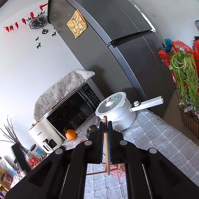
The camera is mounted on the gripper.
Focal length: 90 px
**How much is the distance from the tall grey fridge located at (115,50) to the cloth-covered counter located at (166,140)? Measure in centimeters.**
Looks like 58.9 cm.

**Measure pixel (77,102) to pixel (126,126), straight line. Measure in centimeters.**
Around 41.1 cm, point to point.

**Which object lies further away from the lens, the cloth-covered counter located at (166,140) or the tall grey fridge located at (115,50)?**
The tall grey fridge lies farther out.

**hey which is further back, pixel (120,165) or pixel (83,98)**
Pixel (83,98) is farther.

**Under 110 cm from the camera, pixel (77,102)? Return a boolean.**
true

**depth check: pixel (173,72) vs pixel (49,70), which is farther**
Farther: pixel (49,70)

